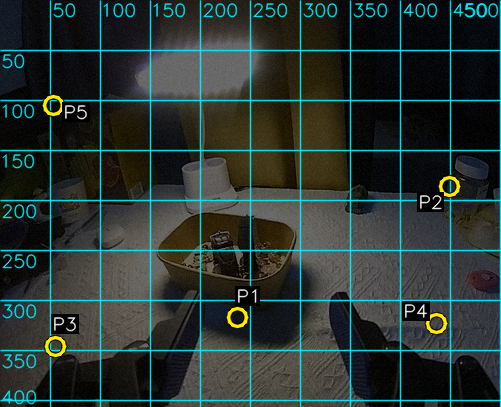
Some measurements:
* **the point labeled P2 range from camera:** 375 mm
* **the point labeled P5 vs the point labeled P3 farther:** the point labeled P5
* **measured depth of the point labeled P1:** 281 mm
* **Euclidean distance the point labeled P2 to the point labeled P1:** 415 mm
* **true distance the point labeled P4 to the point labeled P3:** 473 mm
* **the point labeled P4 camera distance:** 219 mm
